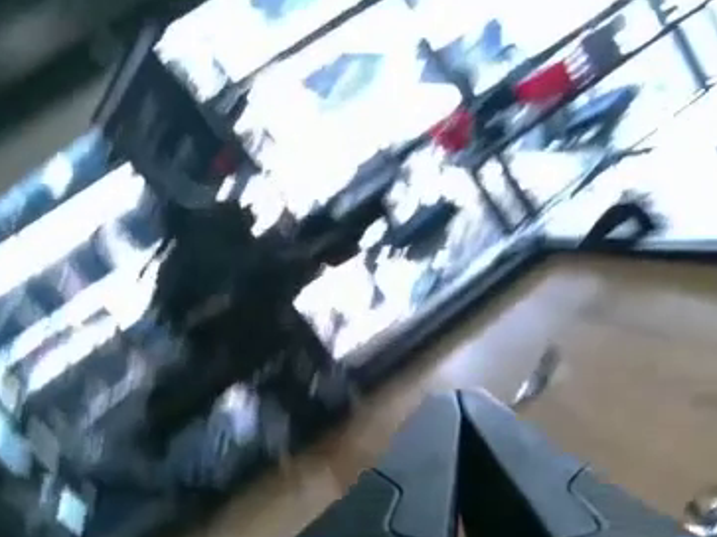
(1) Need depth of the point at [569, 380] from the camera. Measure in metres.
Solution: about 0.524 m
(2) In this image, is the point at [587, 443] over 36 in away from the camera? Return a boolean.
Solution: false
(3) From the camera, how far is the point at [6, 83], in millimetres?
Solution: about 3241 mm
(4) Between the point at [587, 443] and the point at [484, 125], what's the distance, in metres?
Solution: about 2.421 m
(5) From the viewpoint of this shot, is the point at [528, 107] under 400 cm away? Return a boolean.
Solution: true
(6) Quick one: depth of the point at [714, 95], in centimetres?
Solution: about 367.5 cm
